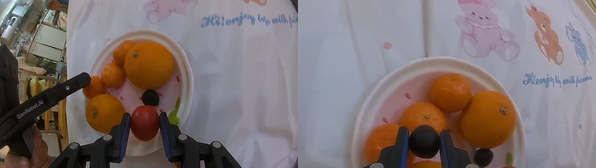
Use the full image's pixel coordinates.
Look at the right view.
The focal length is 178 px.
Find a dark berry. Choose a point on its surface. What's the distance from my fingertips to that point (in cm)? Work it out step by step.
Where the fingertips would meet: at (422, 135), depth ≈ 13.1 cm
Dark berry: at (424, 141), depth ≈ 11.2 cm
Ahead = object depth − fingertip depth = 11.2 − 13.1 = -1.9 cm
Right of the fingertips ≈ 0.1 cm
Down from the fingertips ≈ -0.1 cm
Straight-line distance = √(ahead² + right² + down²) = √((-1.9)² + 0.1² + (-0.1)²) = 1.9 cm
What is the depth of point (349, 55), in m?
0.181
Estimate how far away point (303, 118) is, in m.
0.136
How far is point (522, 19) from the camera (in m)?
0.286
